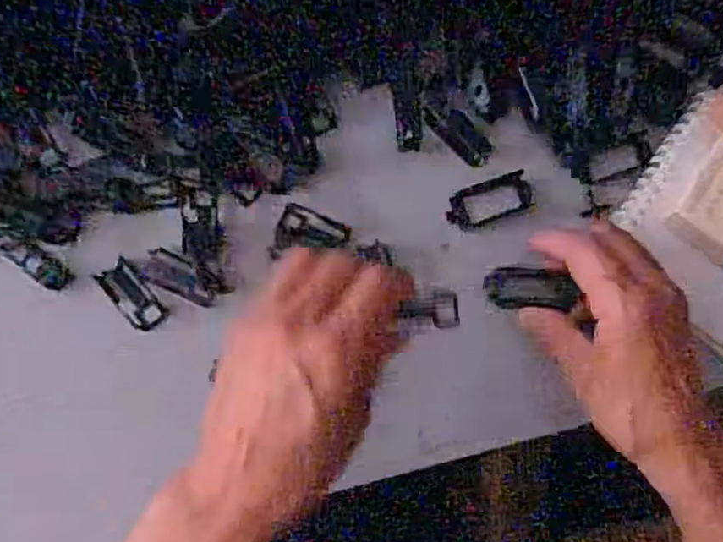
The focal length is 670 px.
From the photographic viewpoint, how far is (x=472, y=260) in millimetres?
382

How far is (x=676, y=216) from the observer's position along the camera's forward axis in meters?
0.356

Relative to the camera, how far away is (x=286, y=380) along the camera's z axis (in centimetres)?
26.6

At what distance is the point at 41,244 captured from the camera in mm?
385

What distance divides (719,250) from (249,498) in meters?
0.275

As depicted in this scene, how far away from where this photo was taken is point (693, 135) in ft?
1.246

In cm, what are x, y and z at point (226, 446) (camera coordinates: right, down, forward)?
(-5.2, 7.1, 27.3)

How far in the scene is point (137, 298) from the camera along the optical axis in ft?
1.241

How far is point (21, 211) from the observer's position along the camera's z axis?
0.384m

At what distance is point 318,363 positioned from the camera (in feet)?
0.864

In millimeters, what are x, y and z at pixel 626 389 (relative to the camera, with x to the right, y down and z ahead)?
(128, 57, 304)

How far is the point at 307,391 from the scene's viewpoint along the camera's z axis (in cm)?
26.3

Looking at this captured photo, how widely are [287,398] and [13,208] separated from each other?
8.26 inches

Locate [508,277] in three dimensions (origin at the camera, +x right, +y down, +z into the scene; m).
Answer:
(0.083, 0.004, 0.365)
